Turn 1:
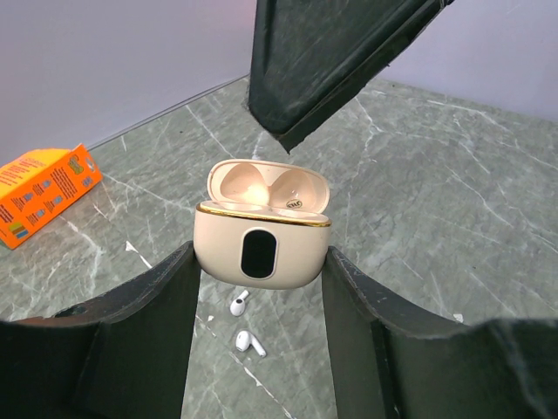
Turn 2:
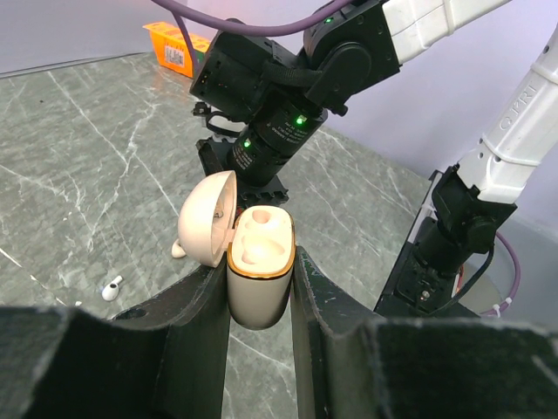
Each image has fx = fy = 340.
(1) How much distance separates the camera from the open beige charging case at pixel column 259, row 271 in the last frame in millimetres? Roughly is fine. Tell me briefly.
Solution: 105 millimeters, roughly.
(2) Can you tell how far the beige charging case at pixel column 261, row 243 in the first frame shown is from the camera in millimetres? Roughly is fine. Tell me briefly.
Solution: 126 millimeters from the camera.
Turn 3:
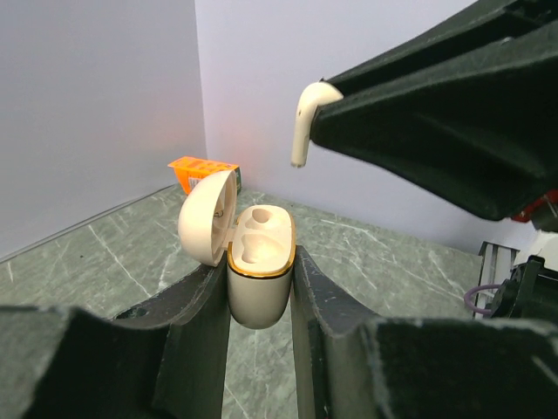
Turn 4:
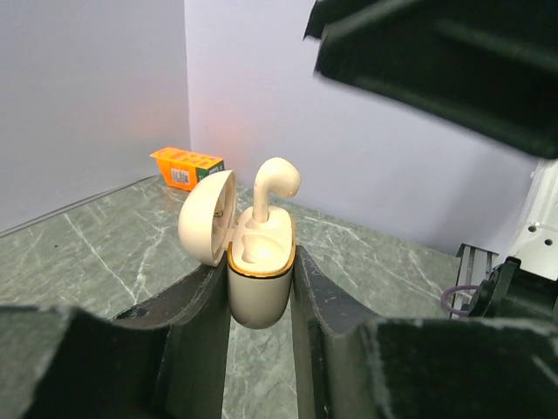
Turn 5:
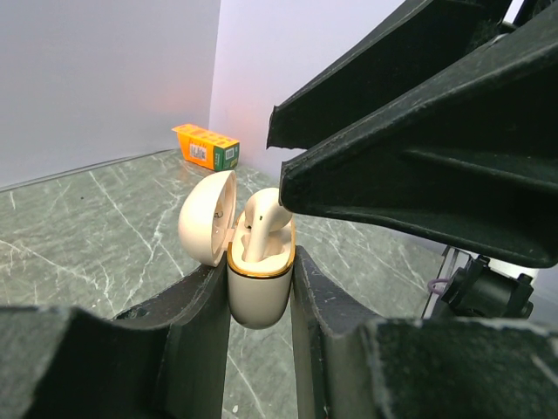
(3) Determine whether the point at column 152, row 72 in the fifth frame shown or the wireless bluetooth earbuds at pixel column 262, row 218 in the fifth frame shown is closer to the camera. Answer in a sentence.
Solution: The closer one is the wireless bluetooth earbuds at pixel column 262, row 218 in the fifth frame shown.
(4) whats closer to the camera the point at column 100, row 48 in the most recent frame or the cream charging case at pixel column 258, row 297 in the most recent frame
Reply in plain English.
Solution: The cream charging case at pixel column 258, row 297 in the most recent frame, by the look of it.
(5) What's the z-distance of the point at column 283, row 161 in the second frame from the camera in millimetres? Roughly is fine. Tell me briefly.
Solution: Somewhere near 343 millimeters.
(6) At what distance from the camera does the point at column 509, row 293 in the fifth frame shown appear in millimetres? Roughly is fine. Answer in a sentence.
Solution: That's 391 millimeters.
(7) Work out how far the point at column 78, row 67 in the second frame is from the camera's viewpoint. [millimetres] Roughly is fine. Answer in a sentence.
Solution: I'd estimate 671 millimeters.
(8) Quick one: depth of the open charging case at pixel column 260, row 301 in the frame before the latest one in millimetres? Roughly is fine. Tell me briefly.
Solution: Approximately 111 millimeters.
